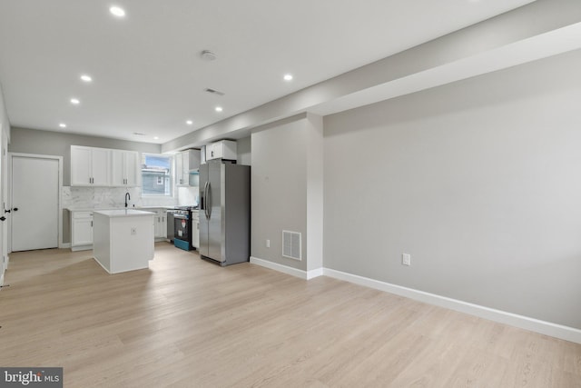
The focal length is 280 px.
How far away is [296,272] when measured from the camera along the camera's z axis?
13.8 feet

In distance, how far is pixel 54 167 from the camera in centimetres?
638

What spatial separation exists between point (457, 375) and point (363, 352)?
63cm

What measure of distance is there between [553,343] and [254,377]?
2440 millimetres

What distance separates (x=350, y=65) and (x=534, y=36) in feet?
5.19

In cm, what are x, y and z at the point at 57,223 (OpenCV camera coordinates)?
(-529, 68, 641)

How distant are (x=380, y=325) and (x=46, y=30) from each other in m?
4.01

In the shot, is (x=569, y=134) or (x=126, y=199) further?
(x=126, y=199)

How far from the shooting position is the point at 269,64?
10.3 feet

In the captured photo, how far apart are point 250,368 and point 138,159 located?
672 centimetres

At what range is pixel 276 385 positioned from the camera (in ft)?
5.90

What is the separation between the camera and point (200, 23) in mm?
2402

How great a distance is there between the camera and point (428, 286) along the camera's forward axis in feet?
10.4

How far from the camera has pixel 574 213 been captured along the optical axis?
7.72 feet

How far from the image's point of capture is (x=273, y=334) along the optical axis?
2.46 meters

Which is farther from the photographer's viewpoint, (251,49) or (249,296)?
(249,296)

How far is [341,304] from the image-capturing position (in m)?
3.12

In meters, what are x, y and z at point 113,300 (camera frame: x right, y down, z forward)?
(-2.03, 1.22, 3.25)

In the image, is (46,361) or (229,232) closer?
(46,361)

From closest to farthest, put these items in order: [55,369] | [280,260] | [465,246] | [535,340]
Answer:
1. [55,369]
2. [535,340]
3. [465,246]
4. [280,260]

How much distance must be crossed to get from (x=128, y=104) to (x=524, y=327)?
5775 millimetres

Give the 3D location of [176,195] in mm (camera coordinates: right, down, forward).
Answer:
(-3233, 52, 8000)

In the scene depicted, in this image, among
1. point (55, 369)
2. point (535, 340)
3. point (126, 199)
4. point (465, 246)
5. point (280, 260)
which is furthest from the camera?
point (126, 199)
